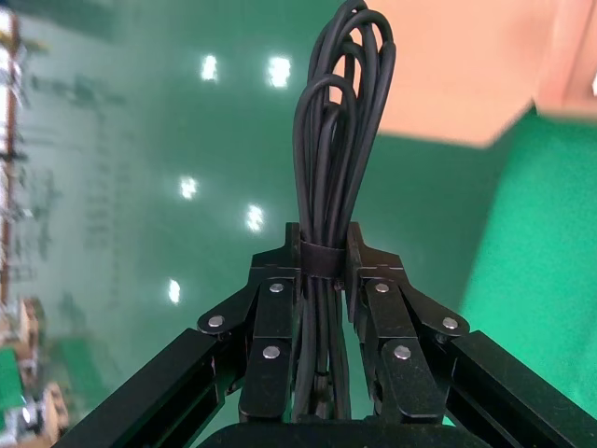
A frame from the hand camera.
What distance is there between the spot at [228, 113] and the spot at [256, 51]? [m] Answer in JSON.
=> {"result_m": 0.124}
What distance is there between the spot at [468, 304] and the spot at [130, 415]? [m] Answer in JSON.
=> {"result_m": 0.402}
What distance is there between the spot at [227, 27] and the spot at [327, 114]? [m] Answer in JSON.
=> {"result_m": 0.686}
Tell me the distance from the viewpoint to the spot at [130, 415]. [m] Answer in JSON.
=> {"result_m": 0.079}
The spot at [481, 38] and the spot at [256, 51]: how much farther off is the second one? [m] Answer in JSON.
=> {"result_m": 0.292}
